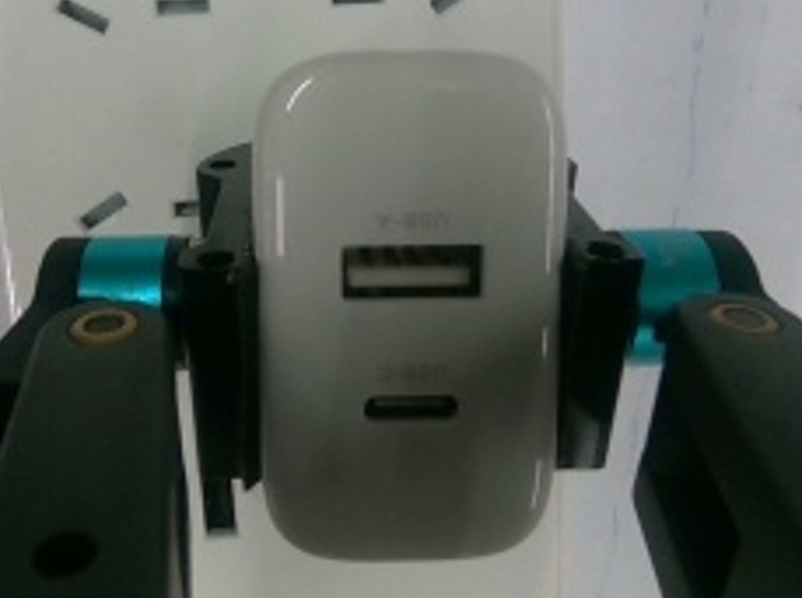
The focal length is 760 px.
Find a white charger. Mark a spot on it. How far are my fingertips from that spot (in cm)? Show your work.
Where the fingertips would meet: pixel (377, 291), depth: about 11.2 cm
White charger: pixel (408, 152), depth: about 6.2 cm
Forward = object depth - fingertip depth = 6.2 - 11.2 = -5.0 cm
Right of the fingertips: about -0.1 cm
Down from the fingertips: about -1.4 cm
Distance = sqrt(forward^2 + right^2 + down^2) = sqrt((-5.0)^2 + (-0.1)^2 + (-1.4)^2) = 5.2 cm
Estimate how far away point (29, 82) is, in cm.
11.1
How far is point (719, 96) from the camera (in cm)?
14.5
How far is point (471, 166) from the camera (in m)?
0.06
